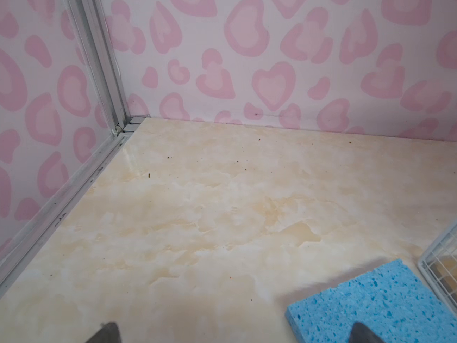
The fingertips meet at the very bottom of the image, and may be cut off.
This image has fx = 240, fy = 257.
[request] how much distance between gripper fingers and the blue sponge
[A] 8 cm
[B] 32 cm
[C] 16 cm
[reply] C
